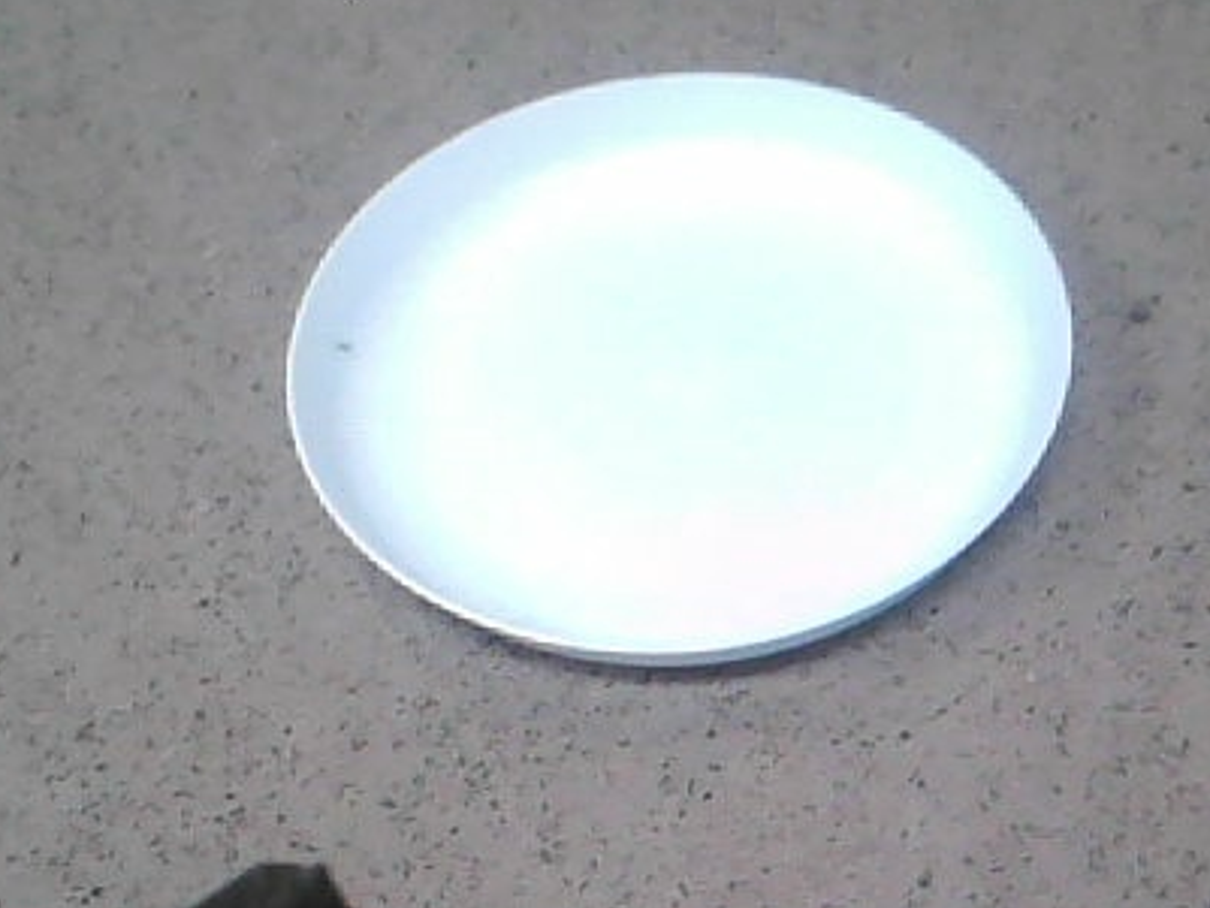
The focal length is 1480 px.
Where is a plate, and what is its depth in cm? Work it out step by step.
Location: (680, 360)
Opposite edges: (288, 369), (1069, 369)
Apparent size = 1069 − 288 = 781 px
Real size ≈ 18.2 cm
Depth = focal length × real size ÷ apparent size = 1480 × 18.2 ÷ 781 = 34.5 cm
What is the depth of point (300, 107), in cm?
43.0
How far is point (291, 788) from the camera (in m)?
0.310
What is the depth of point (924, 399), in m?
0.360
